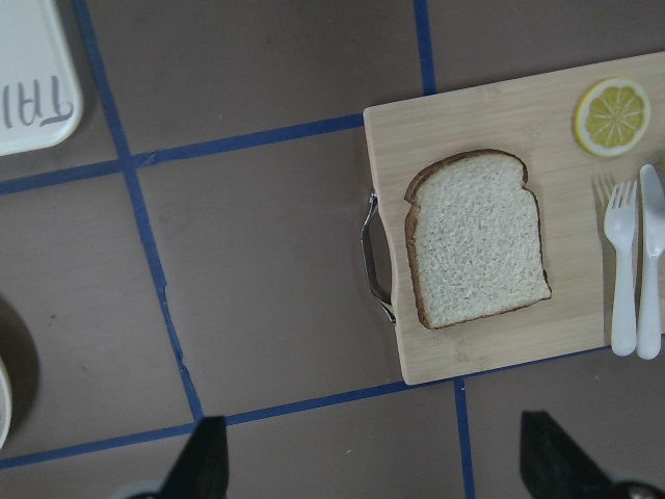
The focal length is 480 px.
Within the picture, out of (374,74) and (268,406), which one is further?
(268,406)

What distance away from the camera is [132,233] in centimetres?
38.1

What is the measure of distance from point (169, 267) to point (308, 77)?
0.607 feet

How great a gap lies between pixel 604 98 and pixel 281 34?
0.799ft

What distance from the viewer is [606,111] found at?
0.363 metres

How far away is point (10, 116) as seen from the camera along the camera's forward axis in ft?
1.140

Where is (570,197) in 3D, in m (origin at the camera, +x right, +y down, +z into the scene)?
(0.189, -0.042, 0.386)

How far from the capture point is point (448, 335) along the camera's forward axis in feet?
1.356

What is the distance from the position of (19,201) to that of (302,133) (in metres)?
0.222

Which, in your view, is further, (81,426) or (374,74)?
(81,426)

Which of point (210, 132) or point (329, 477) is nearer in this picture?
point (210, 132)

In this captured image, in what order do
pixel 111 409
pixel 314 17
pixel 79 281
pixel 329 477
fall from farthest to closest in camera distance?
pixel 329 477 → pixel 111 409 → pixel 79 281 → pixel 314 17

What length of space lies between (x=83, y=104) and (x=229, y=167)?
11.2 centimetres

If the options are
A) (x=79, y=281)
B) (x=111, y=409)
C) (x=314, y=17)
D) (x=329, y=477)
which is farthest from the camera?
(x=329, y=477)

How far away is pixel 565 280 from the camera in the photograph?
406 mm

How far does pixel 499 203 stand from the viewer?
37.6 centimetres

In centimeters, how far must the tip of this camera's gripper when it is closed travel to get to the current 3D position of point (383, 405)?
29.9

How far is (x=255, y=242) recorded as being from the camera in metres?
0.391

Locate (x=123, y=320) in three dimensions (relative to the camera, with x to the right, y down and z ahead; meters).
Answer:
(-0.176, 0.059, 0.401)

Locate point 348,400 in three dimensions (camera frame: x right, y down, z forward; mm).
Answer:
(13, 138, 440)

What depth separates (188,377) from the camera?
0.421m

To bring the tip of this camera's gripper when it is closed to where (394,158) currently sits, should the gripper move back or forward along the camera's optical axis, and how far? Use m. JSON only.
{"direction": "forward", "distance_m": 0.205}

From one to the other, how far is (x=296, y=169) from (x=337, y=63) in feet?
0.274

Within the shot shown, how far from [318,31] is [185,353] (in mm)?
281

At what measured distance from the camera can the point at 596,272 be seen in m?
0.406

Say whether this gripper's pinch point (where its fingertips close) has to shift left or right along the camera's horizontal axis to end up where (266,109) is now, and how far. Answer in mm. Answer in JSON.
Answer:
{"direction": "left", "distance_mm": 63}

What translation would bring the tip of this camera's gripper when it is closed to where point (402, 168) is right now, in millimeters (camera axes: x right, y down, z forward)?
(40, -119, 208)
